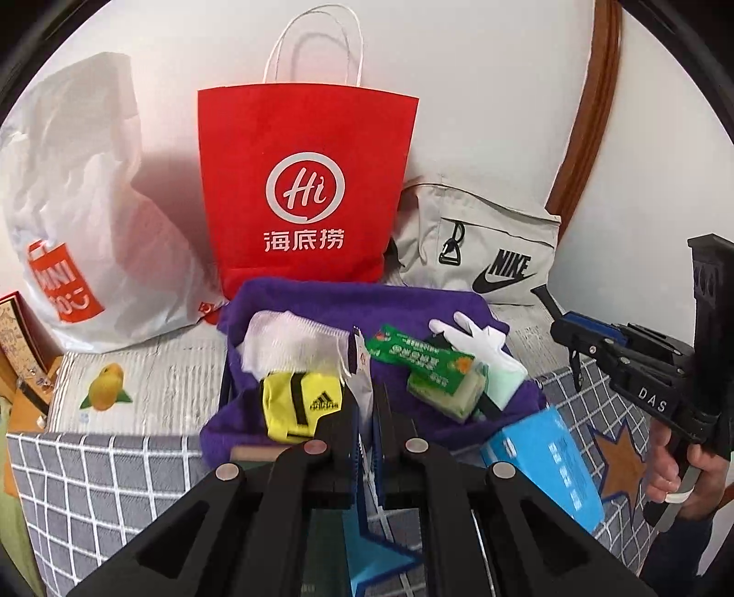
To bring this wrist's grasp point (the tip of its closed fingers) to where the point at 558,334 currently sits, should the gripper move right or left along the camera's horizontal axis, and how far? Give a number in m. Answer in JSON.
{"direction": "right", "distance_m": 0.142}

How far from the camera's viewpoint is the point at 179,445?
199 millimetres

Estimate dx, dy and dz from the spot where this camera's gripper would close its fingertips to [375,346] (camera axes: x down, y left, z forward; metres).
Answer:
(-0.002, -0.016, 0.200)

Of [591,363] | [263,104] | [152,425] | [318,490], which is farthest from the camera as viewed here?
[591,363]

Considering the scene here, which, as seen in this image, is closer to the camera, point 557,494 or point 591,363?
point 557,494

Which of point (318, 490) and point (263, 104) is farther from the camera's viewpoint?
point (263, 104)

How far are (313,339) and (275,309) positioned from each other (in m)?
0.09

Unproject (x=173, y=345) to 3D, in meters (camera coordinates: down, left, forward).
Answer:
(0.032, 0.232, 0.290)

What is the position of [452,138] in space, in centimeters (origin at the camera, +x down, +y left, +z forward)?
(-31.0, -15.5, 39.6)

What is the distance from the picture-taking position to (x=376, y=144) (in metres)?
0.26

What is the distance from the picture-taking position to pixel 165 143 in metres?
0.26

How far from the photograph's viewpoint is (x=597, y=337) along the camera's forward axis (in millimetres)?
140

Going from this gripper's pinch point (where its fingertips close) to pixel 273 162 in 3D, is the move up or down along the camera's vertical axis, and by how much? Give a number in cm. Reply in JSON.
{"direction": "up", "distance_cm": 19.3}

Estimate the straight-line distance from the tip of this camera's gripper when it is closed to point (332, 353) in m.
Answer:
0.14

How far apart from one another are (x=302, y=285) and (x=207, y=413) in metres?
0.19

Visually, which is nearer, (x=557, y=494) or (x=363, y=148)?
(x=557, y=494)

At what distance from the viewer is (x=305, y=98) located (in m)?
0.20

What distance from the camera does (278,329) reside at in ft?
0.94

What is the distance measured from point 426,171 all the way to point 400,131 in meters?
0.20

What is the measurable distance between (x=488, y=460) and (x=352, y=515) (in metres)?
0.15

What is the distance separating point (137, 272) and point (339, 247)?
0.776 ft

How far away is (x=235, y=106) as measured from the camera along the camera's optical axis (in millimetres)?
189

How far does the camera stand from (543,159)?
0.47m

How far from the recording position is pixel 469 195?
35.4 centimetres

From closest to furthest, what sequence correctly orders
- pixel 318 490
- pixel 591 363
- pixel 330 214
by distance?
pixel 318 490, pixel 330 214, pixel 591 363

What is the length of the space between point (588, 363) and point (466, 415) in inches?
11.63

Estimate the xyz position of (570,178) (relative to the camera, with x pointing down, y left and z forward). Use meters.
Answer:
(-0.336, -0.500, 0.474)
